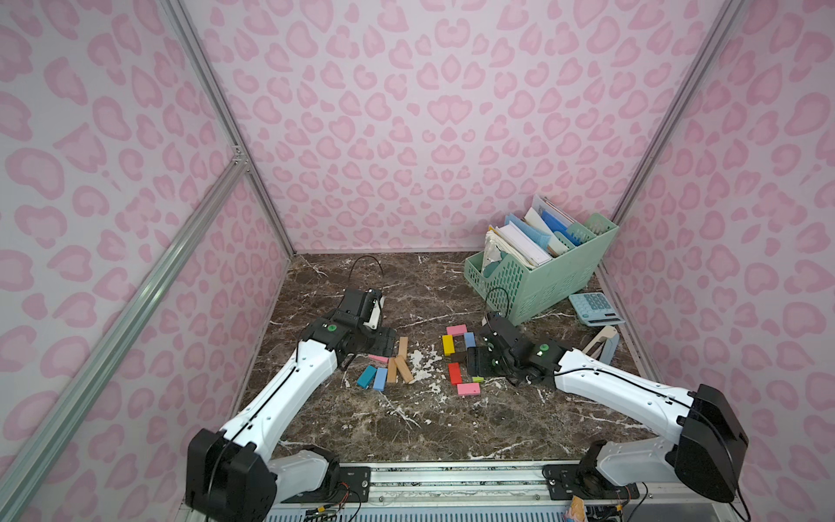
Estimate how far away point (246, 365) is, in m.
0.997
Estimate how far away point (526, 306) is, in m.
0.954
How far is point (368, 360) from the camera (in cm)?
95.3
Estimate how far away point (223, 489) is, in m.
0.418
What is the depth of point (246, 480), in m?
0.381
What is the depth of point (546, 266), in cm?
82.4
